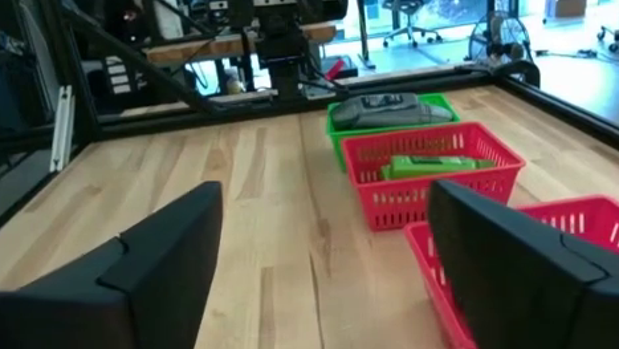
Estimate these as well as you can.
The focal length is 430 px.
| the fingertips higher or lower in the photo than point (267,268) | higher |
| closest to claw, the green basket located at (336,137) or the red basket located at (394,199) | the red basket |
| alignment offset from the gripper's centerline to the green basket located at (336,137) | 3.8 cm right / 12.9 cm down |
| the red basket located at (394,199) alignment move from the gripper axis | 7.9 cm right / 13.8 cm down |
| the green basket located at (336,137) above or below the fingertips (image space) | above |
